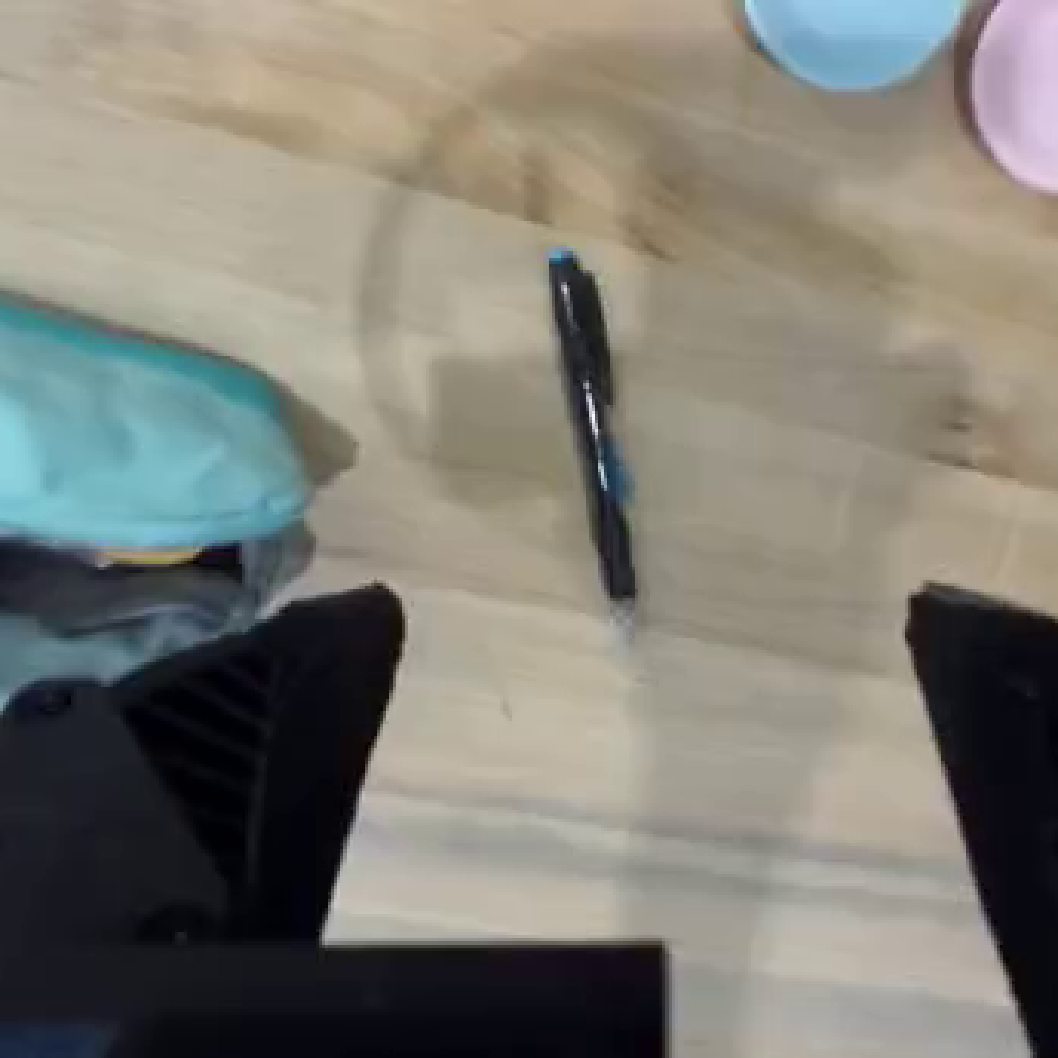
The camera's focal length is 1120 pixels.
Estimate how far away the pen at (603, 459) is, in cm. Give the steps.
True size ~ 13.2 cm
Endpoints: (566, 250), (630, 610)
Size in the image = sqrt((630 - 566)**2 + (610 - 250)**2) = 366 px
Depth = focal length * true size / size in the image = 1120 * 13.2 / 366 = 40.4 cm
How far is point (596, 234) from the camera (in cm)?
39.0
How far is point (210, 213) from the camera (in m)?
0.37
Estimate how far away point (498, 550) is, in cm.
41.8
